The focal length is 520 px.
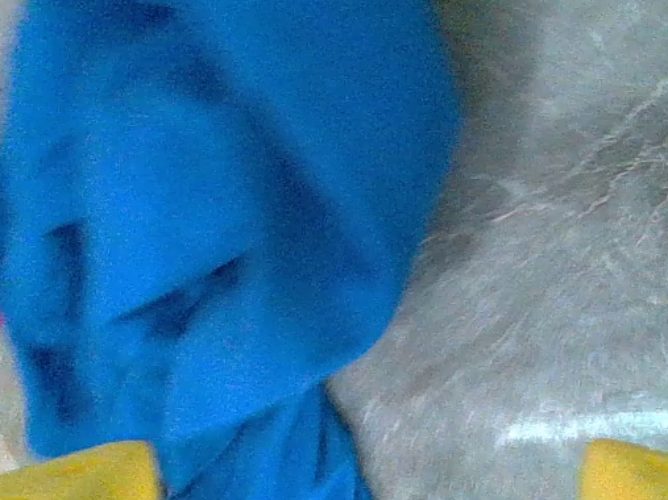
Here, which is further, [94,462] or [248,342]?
[248,342]

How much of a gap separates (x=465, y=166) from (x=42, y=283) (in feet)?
0.77

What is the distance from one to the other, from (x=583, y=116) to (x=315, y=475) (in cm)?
18.2

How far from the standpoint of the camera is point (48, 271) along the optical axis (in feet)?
0.89

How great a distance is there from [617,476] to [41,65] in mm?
219

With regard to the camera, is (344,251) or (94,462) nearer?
(94,462)

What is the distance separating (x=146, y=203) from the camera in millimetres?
161

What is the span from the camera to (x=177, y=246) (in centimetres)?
16.5

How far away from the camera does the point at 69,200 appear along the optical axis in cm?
22.5

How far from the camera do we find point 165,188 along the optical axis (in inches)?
6.08

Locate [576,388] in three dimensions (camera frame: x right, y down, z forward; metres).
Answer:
(0.078, 0.044, 0.158)

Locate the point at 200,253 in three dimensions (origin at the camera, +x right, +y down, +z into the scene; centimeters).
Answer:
(-4.1, 0.1, 16.3)

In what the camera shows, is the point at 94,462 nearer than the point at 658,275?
Yes

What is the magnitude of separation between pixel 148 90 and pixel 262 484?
17.2 cm

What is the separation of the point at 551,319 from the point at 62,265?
23.7cm

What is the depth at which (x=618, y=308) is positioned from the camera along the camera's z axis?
0.14 metres

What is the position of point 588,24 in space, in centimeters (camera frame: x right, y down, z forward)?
(6.3, -5.6, 12.5)

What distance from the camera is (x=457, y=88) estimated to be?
0.15 meters

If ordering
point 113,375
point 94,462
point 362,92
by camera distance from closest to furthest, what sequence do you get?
1. point 94,462
2. point 362,92
3. point 113,375

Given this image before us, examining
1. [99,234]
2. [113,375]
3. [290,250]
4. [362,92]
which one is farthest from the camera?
[113,375]

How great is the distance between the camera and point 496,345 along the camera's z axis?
171 mm

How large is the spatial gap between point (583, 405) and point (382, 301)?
0.255 feet

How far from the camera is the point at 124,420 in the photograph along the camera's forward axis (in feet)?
1.08
